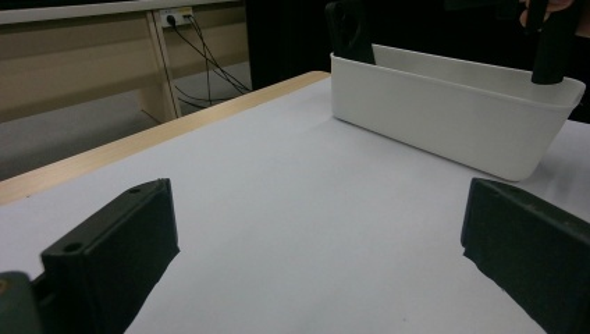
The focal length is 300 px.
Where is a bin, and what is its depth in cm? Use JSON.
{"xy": [445, 105], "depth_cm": 33.5}
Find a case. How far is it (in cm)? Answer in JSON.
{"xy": [348, 28], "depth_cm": 41.9}
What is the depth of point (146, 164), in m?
0.365
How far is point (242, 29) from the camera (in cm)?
176.7
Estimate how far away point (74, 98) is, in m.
1.373
